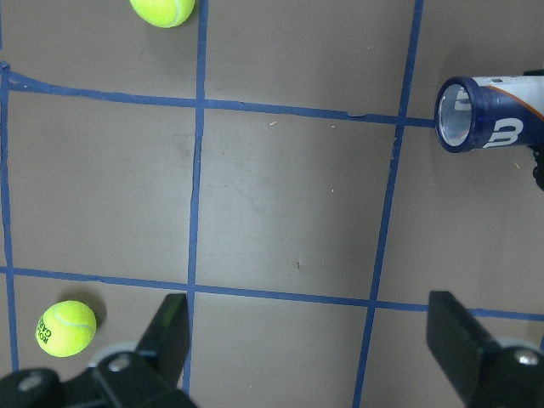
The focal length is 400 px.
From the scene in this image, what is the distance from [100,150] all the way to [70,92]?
75 mm

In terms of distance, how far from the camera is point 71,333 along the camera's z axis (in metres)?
0.473

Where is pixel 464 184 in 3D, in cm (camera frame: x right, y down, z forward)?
(22.7, -2.2, 48.7)

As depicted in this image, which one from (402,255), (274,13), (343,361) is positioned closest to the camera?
(274,13)

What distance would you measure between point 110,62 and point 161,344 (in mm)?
435

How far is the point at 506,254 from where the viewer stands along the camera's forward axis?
1.662 ft

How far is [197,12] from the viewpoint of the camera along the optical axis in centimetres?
44.7

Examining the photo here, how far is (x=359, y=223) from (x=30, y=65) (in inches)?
17.13

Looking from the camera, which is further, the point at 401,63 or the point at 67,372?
the point at 67,372

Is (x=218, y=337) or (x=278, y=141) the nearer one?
(x=278, y=141)

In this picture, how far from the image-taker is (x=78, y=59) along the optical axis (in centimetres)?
46.0

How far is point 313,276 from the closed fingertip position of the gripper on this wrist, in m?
0.363

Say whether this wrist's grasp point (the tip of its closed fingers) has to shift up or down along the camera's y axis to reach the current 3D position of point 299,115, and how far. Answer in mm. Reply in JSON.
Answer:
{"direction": "up", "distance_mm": 142}

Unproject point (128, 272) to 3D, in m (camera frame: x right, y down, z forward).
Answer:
(-0.196, 0.091, 0.518)

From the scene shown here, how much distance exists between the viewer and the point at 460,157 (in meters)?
0.480

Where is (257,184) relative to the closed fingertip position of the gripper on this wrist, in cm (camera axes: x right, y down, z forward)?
(-3.7, -6.2, 33.1)

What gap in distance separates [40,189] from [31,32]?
0.185 m

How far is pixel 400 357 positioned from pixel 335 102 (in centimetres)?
35.1

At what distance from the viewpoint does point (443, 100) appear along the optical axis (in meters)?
0.421

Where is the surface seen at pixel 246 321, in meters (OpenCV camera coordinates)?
(-0.043, 0.159, 0.532)

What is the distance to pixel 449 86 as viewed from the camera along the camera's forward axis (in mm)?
410

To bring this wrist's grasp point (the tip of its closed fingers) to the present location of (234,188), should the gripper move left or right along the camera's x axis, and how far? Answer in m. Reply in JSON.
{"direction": "left", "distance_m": 0.067}

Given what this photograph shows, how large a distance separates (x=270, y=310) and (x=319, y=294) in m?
0.068

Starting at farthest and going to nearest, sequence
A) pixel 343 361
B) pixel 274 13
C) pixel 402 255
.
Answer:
1. pixel 343 361
2. pixel 402 255
3. pixel 274 13

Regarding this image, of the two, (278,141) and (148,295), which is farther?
(148,295)

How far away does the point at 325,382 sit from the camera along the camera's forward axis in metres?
0.551

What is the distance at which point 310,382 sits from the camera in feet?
1.809
